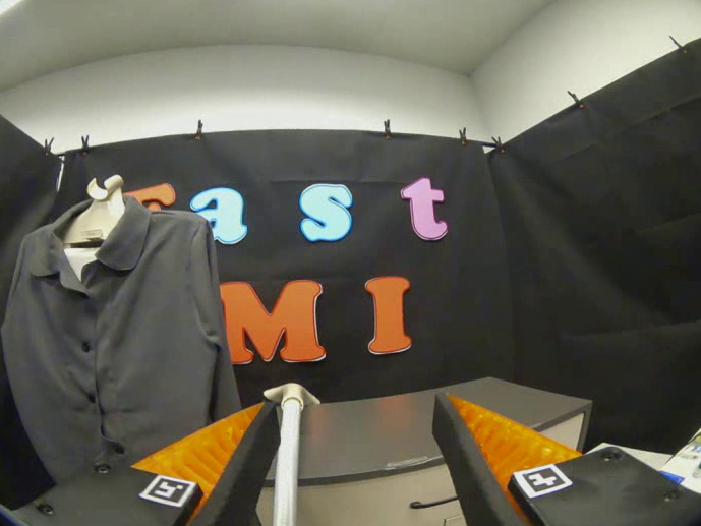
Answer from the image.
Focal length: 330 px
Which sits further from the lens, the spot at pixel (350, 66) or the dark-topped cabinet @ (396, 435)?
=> spot at pixel (350, 66)
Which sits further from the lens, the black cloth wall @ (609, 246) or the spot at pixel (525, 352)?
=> spot at pixel (525, 352)
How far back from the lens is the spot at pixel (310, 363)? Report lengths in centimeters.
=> 115.1
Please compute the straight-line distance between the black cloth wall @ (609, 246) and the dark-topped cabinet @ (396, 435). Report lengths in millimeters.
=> 1056
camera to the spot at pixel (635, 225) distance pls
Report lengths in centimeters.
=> 81.8
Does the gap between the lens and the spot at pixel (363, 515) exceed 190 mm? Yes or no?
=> yes
